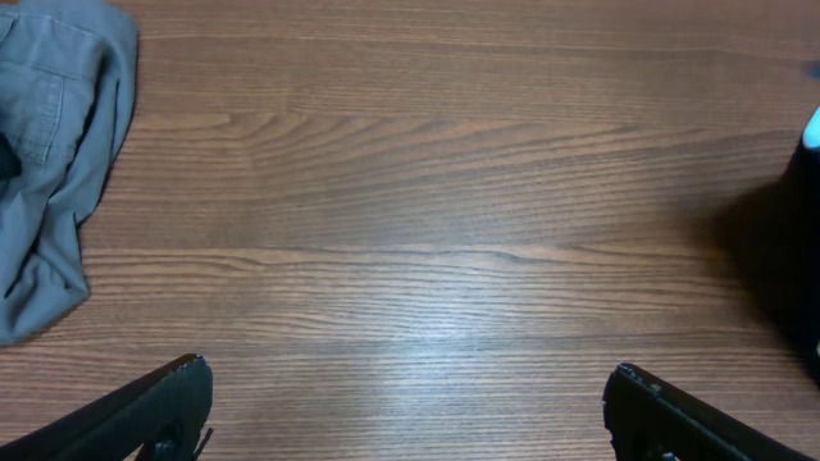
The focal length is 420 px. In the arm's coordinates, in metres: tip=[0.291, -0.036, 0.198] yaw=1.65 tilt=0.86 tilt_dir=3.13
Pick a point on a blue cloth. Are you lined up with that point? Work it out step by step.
Blue cloth: at (67, 37)
Spot straight below the gripper: (378, 395)
Gap right in the picture ≈ -0.239 m
Gap up in the picture ≈ 0.240 m
Picture right, in the arm's axes = (cos(yaw), sin(yaw)) = (cos(1.65), sin(1.65)) = (-0.079, 0.997)
Picture up, in the arm's axes = (-sin(yaw), cos(yaw)) = (-0.997, -0.079)
Move = gap right · picture right + gap up · picture up = -0.239 · (-0.079, 0.997) + 0.240 · (-0.997, -0.079) = (-0.220, -0.257) m
Target = tip + move = (0.291, -0.036) + (-0.220, -0.257) = (0.071, -0.293) m
Distance to move = √((-0.220)² + (-0.257)²) = 0.338 m
Lined up (within 0.02 m)? 0.338 ≥ 0.02, so no
